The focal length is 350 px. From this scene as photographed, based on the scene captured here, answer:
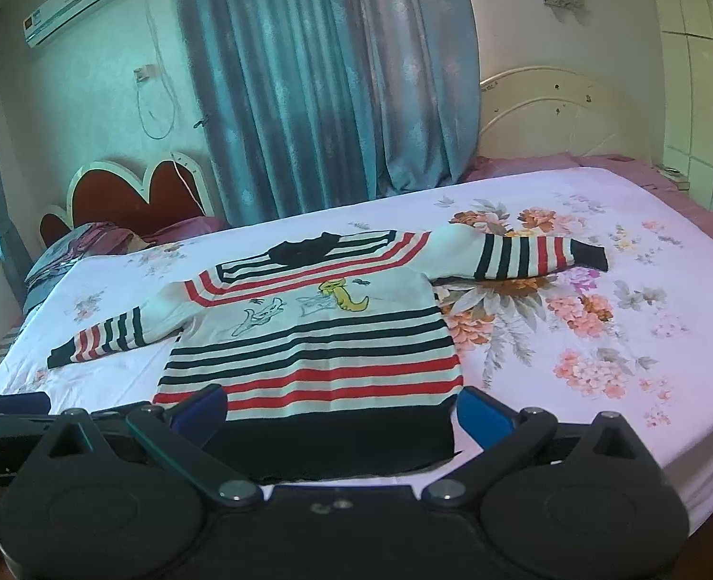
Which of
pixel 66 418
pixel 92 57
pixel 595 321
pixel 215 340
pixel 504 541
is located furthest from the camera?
pixel 92 57

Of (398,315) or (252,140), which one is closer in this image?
(398,315)

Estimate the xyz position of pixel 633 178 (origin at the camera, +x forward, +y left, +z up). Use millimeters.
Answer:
(1593, -1687, 699)

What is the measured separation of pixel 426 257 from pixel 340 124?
139.3 cm

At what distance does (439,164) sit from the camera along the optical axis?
70.63 inches

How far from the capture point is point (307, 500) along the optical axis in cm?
5.3

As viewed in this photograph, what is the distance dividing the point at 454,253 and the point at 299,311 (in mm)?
306

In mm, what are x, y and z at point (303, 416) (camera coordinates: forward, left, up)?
(395, 62, -147)

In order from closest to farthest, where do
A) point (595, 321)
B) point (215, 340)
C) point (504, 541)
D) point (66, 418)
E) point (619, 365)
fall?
point (504, 541)
point (66, 418)
point (619, 365)
point (595, 321)
point (215, 340)

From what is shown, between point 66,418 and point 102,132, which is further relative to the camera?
point 102,132

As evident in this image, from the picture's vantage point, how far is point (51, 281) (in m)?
1.34

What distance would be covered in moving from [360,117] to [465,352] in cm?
157.7

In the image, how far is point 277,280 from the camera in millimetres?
672

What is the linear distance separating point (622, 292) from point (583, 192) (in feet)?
1.41

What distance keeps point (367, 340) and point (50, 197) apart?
259.5 centimetres

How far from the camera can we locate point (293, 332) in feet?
1.74

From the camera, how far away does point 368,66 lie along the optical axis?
5.093 feet

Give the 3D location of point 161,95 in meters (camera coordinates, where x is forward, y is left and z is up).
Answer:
(1.574, 1.092, 1.123)

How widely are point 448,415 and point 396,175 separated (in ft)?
5.38

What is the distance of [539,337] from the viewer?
0.44m

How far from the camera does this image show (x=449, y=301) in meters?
0.55

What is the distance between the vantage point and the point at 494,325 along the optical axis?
1.574ft

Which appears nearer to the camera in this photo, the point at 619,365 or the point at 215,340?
the point at 619,365
